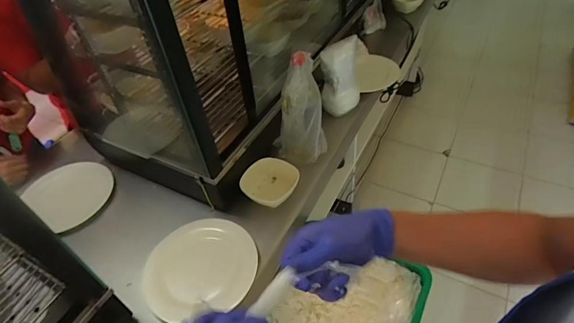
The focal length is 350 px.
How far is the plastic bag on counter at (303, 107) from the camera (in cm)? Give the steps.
Endpoints: (294, 52), (308, 163)
Actual span ≈ 27.5 cm
Span in pixels = √((308 − 294)² + (163 − 52)²) = 112 px
Distance = focal length × actual span / span in pixels = 350 × 27.5 / 112 = 85.9 cm
